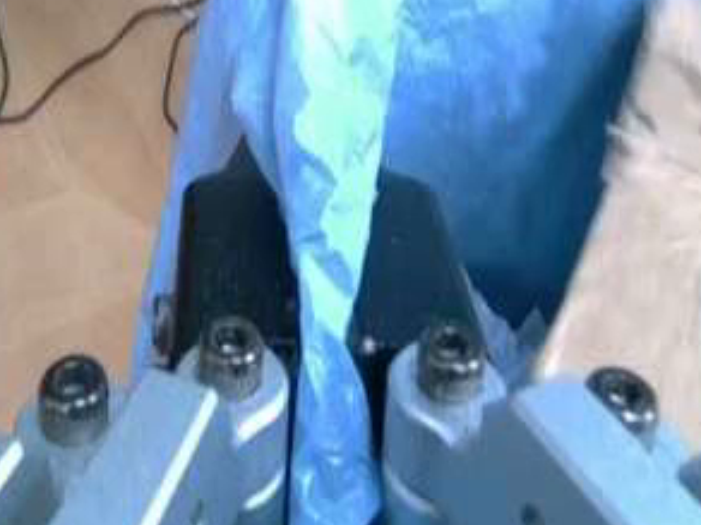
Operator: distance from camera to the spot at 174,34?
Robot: 125.8 cm
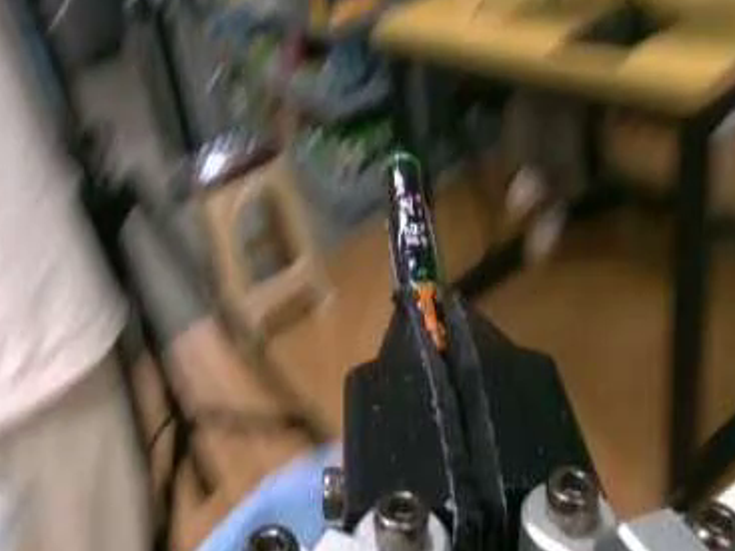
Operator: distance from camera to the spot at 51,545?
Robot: 72.0 cm
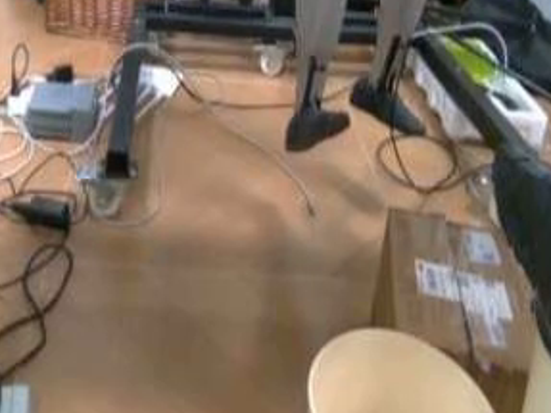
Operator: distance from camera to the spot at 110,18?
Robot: 212.8 cm
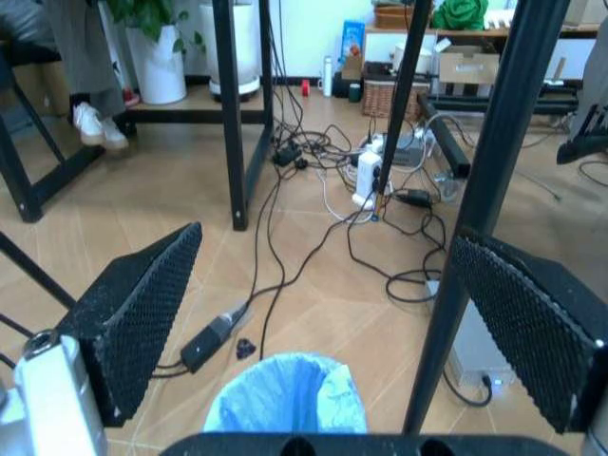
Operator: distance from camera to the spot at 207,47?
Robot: 220.7 cm
